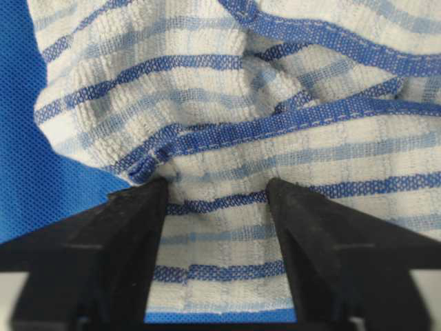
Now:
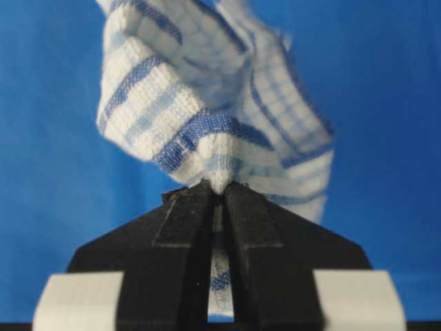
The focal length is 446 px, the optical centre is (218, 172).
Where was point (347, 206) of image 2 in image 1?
out of view
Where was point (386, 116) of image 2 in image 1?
out of view
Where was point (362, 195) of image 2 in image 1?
out of view
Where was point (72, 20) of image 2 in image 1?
out of view
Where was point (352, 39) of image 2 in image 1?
out of view
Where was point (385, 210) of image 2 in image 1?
out of view
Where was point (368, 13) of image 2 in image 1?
out of view
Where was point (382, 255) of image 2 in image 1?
out of view
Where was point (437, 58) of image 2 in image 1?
out of view
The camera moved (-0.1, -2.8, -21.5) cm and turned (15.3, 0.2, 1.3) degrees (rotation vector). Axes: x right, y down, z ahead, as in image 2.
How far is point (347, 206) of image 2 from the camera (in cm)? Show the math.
In image 1: out of view, so can't triangulate
Depth ≈ 37.3 cm
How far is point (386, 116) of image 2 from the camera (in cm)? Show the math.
In image 1: out of view, so can't triangulate
Depth ≈ 38.3 cm
